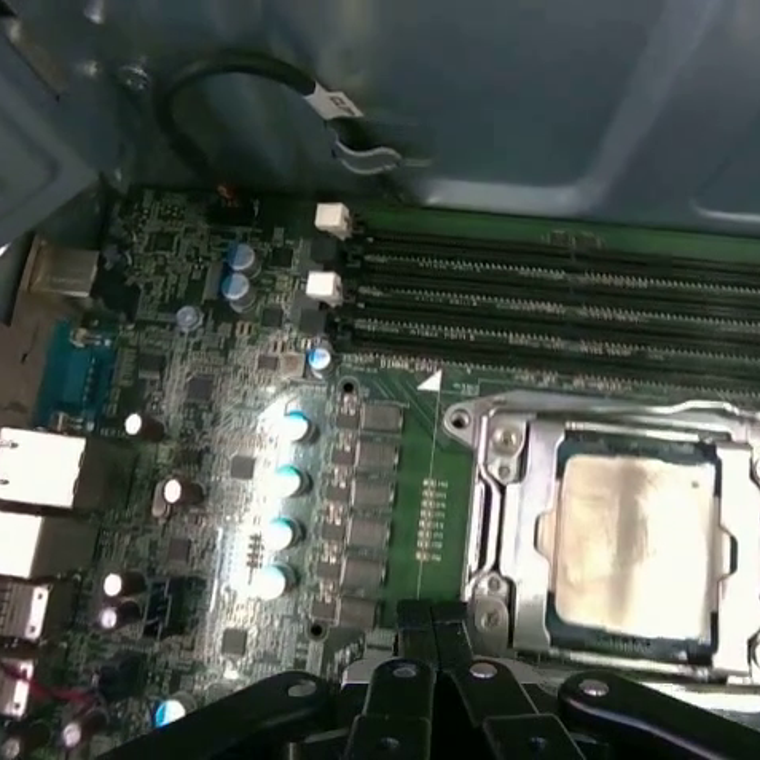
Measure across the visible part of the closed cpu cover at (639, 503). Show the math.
Physical span ~ 6.7 cm
Endpoints: (630, 668), (645, 406)
Span in pixels = sqrt((645 - 630)**2 + (668 - 406)**2) = 262 px
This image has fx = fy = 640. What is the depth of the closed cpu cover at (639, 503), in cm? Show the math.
Depth = focal length * physical span / span in pixels = 640 * 6.7 / 262 = 16.4 cm
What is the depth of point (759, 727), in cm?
15.5
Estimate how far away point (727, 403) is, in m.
0.17
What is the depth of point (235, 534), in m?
0.17
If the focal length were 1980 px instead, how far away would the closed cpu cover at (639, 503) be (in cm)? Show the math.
Depth = focal length * physical span / span in pixels = 1980 * 6.7 / 262 = 50.6 cm
